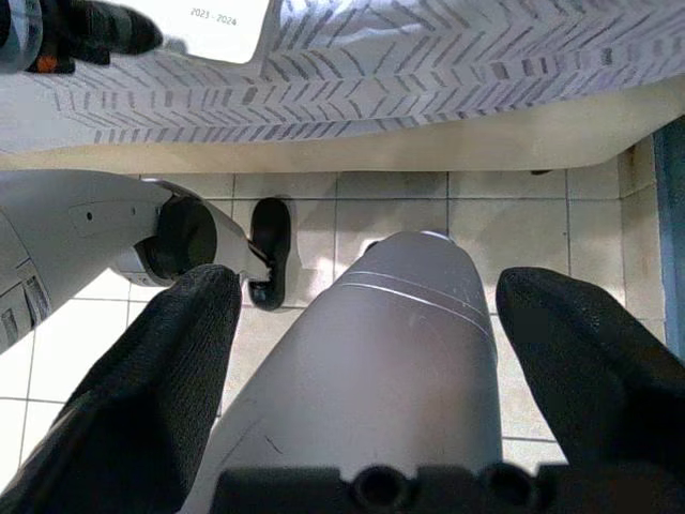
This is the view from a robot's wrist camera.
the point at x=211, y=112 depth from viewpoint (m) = 0.42
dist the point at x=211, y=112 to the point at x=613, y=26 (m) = 0.34
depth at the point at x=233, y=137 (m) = 0.48
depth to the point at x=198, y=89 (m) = 0.38
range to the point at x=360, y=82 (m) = 0.37
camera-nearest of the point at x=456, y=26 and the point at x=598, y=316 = point at x=598, y=316
